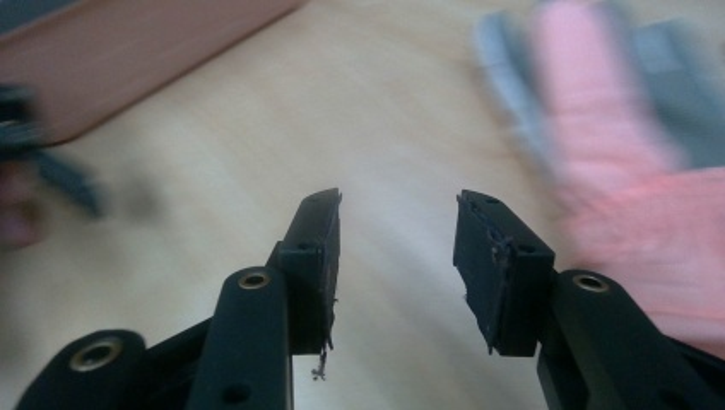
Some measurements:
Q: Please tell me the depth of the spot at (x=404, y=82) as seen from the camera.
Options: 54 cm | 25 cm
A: 25 cm
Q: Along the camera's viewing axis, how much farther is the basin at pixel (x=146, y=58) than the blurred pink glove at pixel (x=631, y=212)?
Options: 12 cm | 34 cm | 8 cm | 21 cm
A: 12 cm
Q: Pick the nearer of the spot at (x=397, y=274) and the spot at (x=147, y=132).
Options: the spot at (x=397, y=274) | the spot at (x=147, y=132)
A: the spot at (x=397, y=274)
